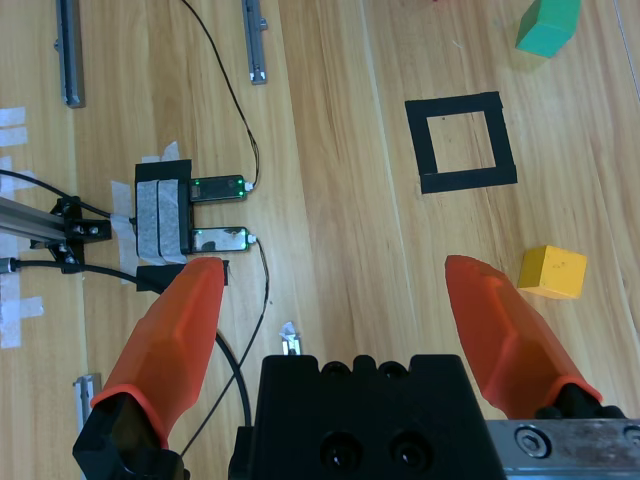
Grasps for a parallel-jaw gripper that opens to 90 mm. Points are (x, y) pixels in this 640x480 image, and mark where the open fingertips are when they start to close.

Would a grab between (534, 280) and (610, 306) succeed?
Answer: No

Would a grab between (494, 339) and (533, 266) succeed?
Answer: No

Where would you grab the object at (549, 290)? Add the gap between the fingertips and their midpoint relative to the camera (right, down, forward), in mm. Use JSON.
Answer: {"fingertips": [[525, 310], [564, 240]], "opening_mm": 82, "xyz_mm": [222, 26, 382]}

